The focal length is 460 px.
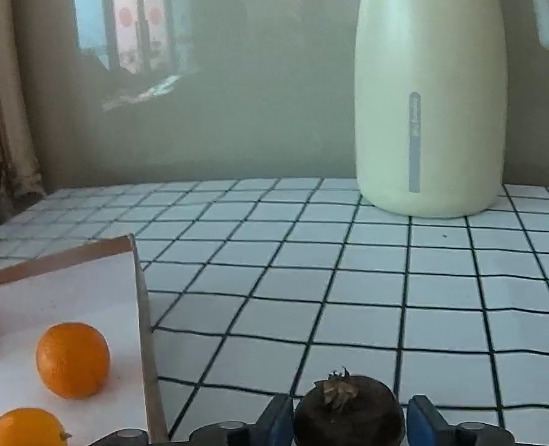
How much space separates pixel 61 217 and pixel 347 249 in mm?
340

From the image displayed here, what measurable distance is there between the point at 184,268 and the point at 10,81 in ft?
1.544

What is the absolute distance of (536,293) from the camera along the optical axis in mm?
247

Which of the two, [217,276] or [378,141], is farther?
[378,141]

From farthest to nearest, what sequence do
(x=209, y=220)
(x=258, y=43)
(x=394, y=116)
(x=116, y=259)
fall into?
(x=258, y=43)
(x=209, y=220)
(x=394, y=116)
(x=116, y=259)

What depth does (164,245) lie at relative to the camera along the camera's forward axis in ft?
1.229

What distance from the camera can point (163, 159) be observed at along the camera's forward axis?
0.578 meters

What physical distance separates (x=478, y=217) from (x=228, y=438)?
328 millimetres

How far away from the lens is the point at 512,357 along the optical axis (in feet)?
0.654

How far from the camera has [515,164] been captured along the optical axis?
1.472 ft

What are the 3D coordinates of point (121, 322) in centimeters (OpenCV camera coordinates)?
(-9.5, 5.8, 26.7)

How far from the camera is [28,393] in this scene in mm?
214

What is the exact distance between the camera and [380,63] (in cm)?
34.3

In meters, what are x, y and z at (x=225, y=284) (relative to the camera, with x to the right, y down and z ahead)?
(-0.033, 0.040, 0.303)

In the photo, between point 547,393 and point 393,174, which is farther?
point 393,174

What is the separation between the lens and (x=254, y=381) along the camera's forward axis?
21.2cm

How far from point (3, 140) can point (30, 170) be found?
0.218ft

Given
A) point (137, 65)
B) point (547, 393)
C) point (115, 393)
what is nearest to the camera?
point (547, 393)

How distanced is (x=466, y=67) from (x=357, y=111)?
10.4 cm

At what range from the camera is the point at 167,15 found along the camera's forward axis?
0.509m

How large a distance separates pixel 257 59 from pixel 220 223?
0.210 metres

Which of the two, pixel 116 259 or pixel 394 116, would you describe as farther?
pixel 394 116

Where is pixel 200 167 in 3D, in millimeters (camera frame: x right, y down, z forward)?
(-93, -70, 567)
